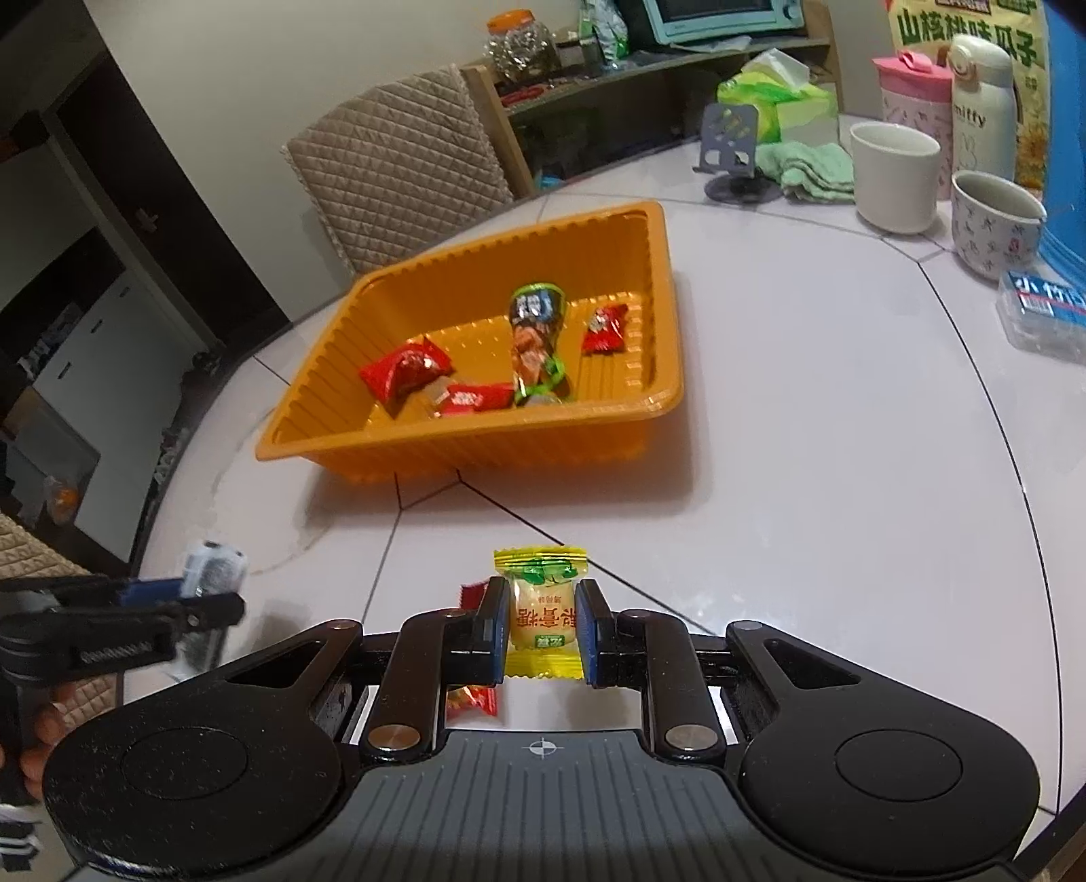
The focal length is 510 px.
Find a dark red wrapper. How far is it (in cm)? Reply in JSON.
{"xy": [413, 366], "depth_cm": 37.6}
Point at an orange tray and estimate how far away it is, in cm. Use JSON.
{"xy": [450, 295], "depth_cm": 41.5}
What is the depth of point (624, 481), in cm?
28.3
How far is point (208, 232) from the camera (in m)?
2.196
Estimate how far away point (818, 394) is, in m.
0.272
